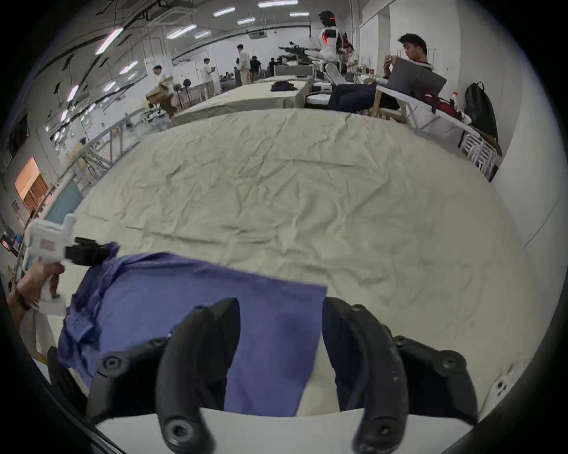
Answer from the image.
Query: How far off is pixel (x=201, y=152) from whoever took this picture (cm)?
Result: 43.7 centimeters
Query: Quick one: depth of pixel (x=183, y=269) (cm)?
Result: 21.5 centimeters
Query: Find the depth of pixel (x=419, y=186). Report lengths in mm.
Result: 299 millimeters
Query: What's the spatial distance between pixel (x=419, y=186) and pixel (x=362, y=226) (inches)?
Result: 8.7 inches
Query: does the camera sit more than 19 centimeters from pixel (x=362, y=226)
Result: yes
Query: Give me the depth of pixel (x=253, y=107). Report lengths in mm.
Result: 1011 millimeters
